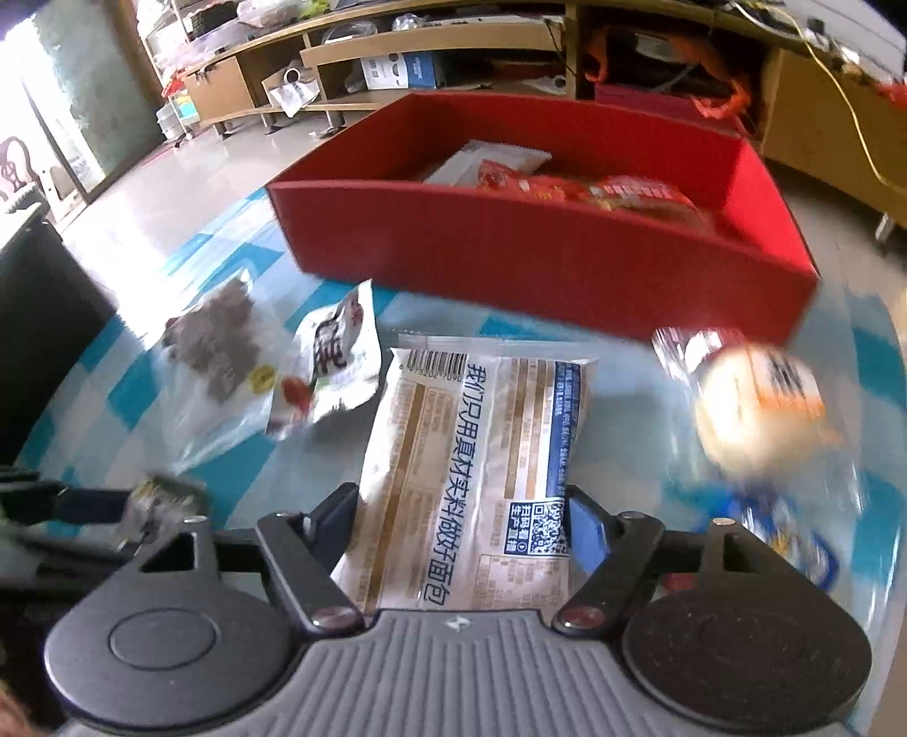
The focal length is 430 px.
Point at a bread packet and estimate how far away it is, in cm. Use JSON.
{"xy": [477, 471], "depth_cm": 13.5}
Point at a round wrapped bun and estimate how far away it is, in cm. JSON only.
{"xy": [760, 409], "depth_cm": 13.1}
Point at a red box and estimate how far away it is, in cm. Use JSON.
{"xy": [539, 267], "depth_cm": 18.7}
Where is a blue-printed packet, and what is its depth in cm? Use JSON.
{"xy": [794, 539], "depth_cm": 12.3}
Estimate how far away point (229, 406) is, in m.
0.209
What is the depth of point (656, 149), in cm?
26.0
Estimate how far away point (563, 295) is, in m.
0.195
